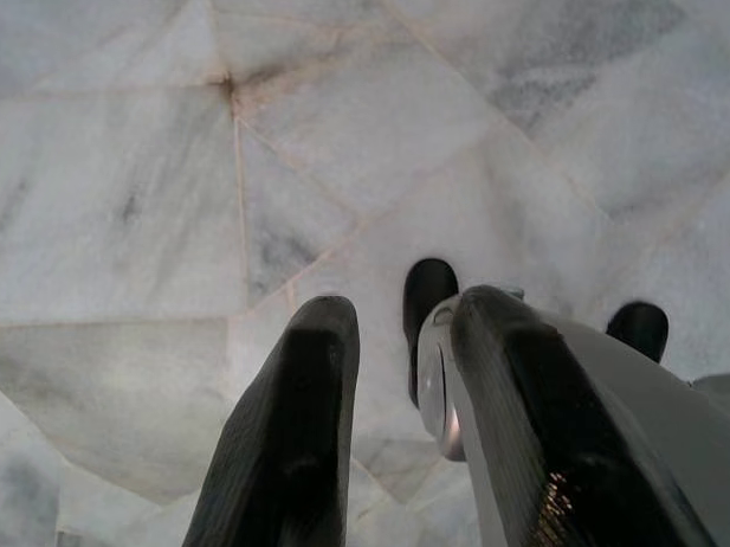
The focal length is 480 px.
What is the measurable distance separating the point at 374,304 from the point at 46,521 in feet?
1.946

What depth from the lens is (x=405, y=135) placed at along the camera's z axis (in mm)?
659

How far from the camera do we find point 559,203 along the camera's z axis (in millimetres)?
645

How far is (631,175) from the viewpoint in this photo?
25.09 inches

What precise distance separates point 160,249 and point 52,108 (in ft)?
0.849

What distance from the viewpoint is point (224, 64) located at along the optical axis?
67.7 centimetres

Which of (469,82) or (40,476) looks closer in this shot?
(469,82)

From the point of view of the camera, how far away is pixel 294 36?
0.668 m

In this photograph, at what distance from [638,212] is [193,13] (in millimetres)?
671

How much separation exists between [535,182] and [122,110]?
588 mm

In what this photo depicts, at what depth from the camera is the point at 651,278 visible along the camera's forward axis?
639mm

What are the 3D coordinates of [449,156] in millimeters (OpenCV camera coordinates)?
(115, -158, 656)

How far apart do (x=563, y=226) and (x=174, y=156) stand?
0.549m

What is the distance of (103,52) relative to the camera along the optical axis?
0.691 metres

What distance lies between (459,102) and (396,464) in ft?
1.666

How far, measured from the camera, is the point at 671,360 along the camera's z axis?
2.098 ft

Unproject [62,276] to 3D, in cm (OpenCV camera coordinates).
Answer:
(-44.1, 0.4, 70.5)

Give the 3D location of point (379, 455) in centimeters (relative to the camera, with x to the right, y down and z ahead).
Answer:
(2.0, 25.6, 67.5)

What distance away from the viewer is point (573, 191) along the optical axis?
0.644 meters
